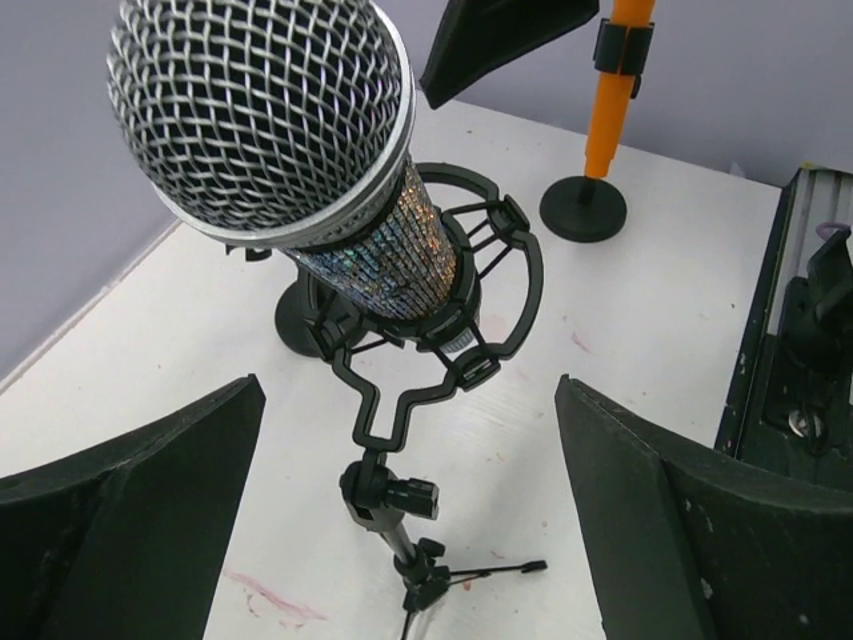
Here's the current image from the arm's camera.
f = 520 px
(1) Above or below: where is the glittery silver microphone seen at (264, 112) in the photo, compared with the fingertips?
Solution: above
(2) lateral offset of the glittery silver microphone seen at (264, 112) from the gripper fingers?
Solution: left: 0.7 inches
